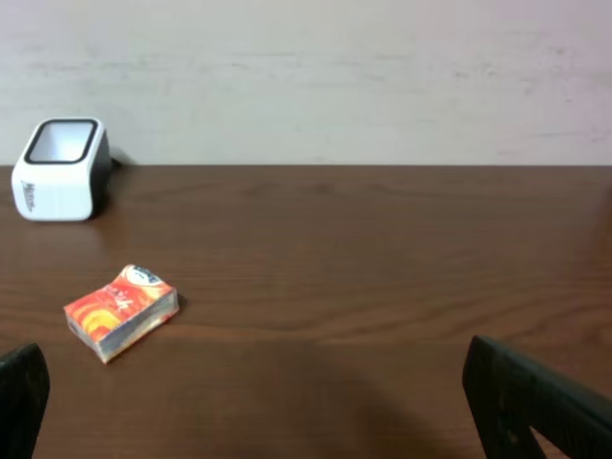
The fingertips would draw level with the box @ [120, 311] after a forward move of 17.7 centimetres.
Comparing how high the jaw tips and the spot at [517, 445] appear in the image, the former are higher.
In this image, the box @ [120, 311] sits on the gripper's left.
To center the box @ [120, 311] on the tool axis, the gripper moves 9.5 centimetres left and 11.0 centimetres down.
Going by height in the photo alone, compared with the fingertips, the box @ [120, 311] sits higher.
